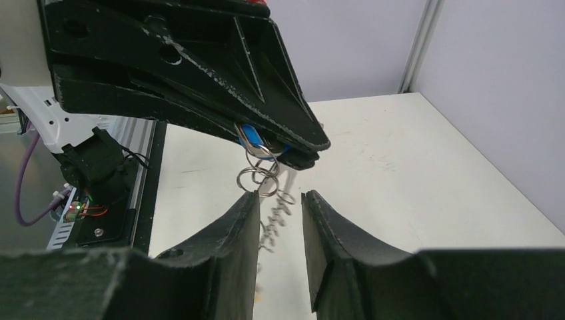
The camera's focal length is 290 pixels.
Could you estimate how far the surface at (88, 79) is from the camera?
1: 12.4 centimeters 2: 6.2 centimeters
1: 12.4 centimeters
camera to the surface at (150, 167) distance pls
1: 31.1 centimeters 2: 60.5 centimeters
2: 60.5 centimeters
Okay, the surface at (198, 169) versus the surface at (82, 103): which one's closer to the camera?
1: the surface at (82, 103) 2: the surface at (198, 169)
1: the surface at (82, 103)
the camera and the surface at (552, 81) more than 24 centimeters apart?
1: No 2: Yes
2: Yes
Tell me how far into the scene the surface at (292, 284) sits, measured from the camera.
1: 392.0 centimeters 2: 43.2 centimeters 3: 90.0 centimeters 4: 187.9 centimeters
2: 43.2 centimeters
